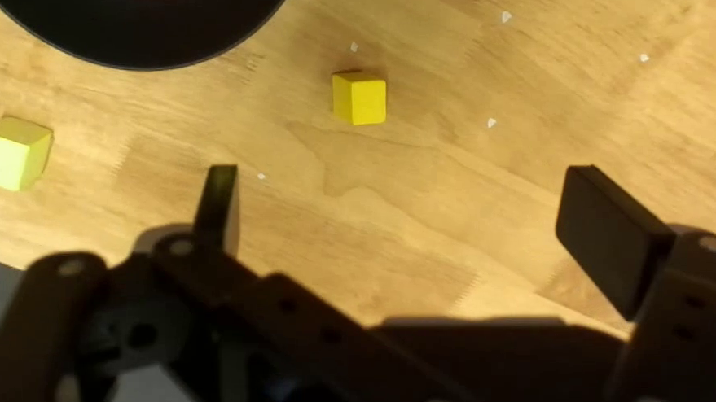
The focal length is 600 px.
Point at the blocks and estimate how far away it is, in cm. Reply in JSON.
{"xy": [358, 101], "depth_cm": 35.8}
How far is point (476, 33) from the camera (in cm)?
36.3
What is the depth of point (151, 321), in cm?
11.3
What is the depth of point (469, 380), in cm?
8.3
